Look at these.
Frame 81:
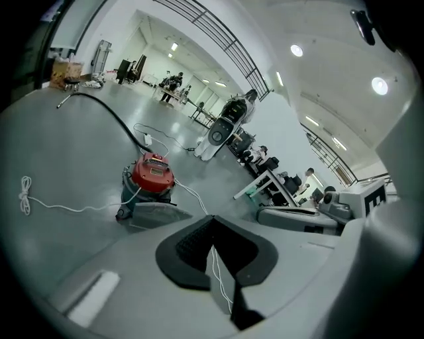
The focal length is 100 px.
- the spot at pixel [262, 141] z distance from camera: 415 cm
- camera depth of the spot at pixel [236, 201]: 169 cm
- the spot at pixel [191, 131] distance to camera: 272 cm
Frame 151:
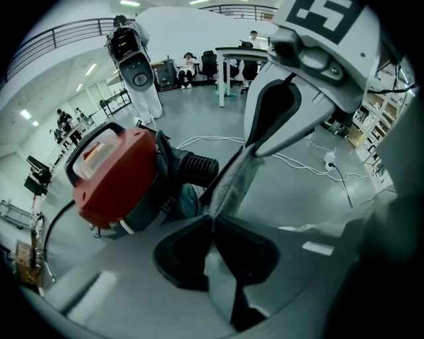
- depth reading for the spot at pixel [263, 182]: 55 cm
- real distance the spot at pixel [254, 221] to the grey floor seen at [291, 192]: 30 cm
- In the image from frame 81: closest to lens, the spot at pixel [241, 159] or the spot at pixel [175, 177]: The spot at pixel [175, 177]
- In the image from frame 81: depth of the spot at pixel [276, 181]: 128 cm
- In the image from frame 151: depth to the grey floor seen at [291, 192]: 49 cm
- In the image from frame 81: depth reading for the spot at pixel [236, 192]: 194 cm
